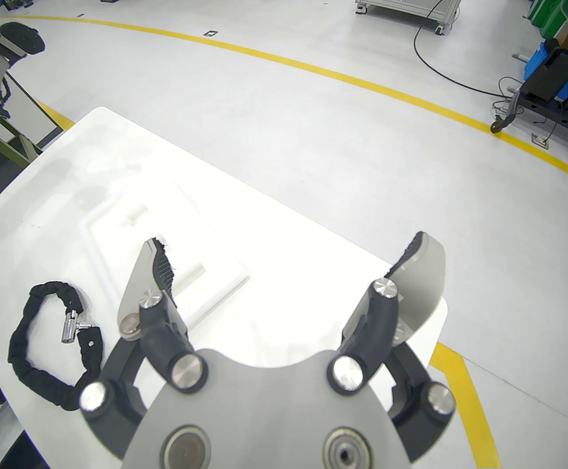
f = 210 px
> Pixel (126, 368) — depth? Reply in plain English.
Depth: 0.08 m.
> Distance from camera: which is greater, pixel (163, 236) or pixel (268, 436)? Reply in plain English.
Pixel (163, 236) is the farther one.
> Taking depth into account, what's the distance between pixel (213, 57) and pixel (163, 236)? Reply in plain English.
They're about 2.09 m apart.
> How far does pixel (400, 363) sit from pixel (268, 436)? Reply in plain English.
It comes to 0.06 m.
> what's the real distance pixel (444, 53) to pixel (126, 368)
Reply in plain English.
Roughly 2.77 m.
